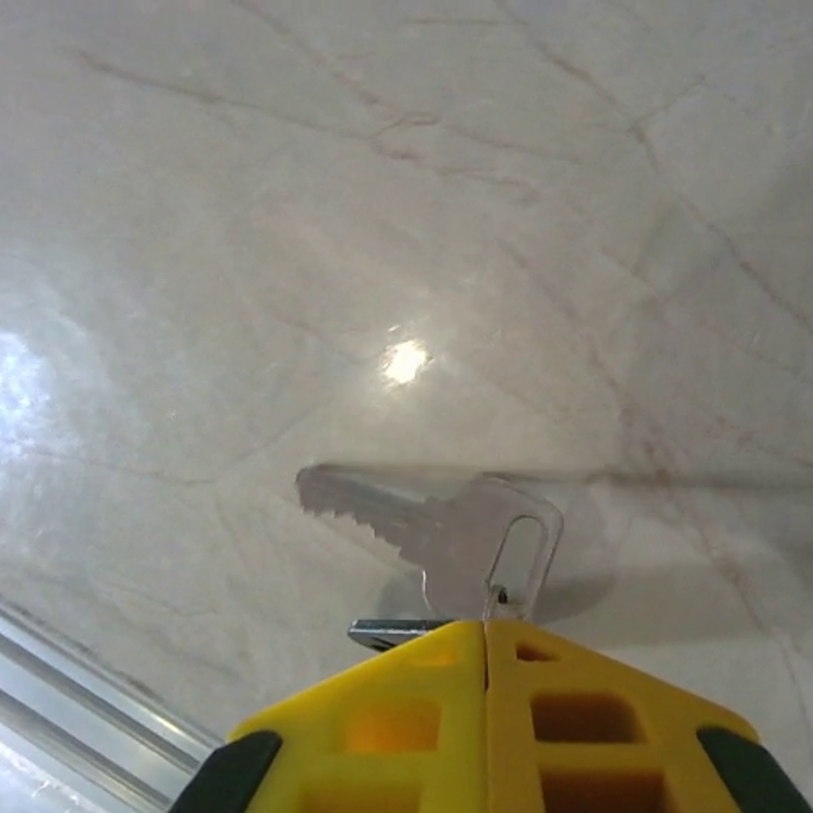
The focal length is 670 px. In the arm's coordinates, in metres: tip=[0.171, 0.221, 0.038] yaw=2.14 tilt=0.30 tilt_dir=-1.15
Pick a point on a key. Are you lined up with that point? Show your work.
Key: pixel (454, 537)
Going straight down, the gripper lands at: (534, 536)
Error right in the picture ≈ -0.016 m
Error up in the picture ≈ -0.004 m
Picture right, in the arm's axes = (cos(yaw), sin(yaw)) = (cos(2.14), sin(2.14)) = (-0.539, 0.842)
Picture up, in the arm's axes = (-sin(yaw), cos(yaw)) = (-0.842, -0.539)
Move = error right · picture right + error up · picture up = -0.016 · (-0.539, 0.842) + (-0.004) · (-0.842, -0.539) = (0.012, -0.011) m
Goal = tip + move = (0.171, 0.221) + (0.012, -0.011) = (0.183, 0.210) m
Length of the move = √(0.012² + (-0.011)²) = 0.016 m
Lined up (within 0.02 m)? 0.016 < 0.02, so yes
